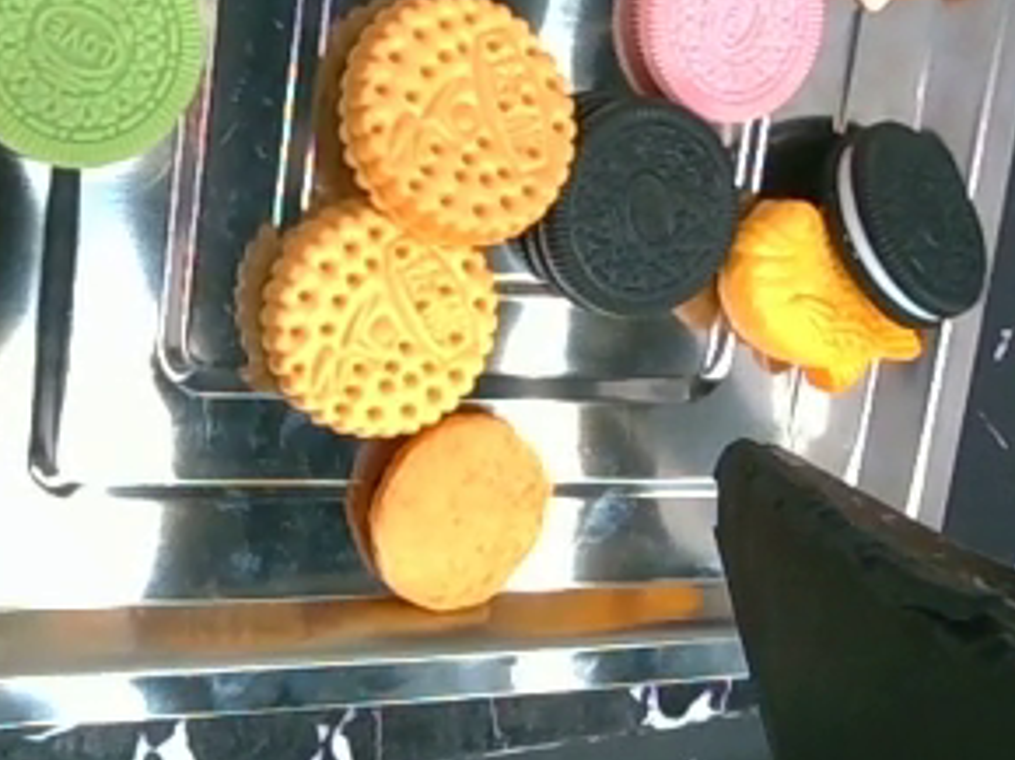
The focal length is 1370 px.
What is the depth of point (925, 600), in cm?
9.9
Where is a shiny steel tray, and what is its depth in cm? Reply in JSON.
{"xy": [141, 551], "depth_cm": 26.7}
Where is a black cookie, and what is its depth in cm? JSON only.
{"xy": [894, 201], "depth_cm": 28.9}
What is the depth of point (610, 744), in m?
0.339
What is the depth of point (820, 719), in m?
0.119
